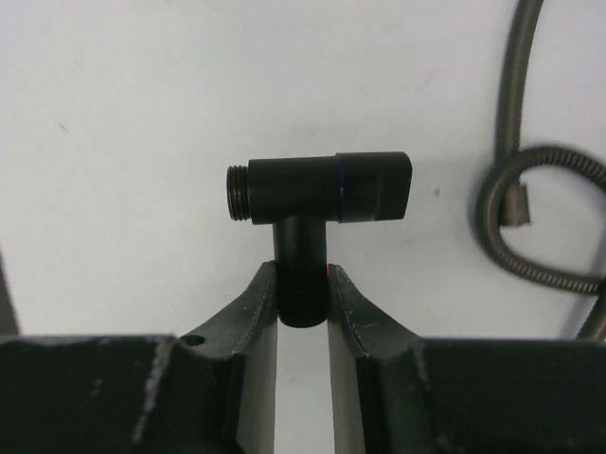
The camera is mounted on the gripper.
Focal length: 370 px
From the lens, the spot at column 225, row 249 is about 8 in away.
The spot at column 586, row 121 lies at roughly 10 in from the camera.
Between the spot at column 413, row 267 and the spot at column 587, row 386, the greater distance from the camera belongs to the spot at column 413, row 267.
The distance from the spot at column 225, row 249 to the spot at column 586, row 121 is 10 in.
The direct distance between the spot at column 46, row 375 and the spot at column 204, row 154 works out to 7 in.
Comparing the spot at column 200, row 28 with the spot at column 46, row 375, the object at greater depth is the spot at column 200, row 28.
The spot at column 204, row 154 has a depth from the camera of 8 in.
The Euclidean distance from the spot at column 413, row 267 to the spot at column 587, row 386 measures 8 in.
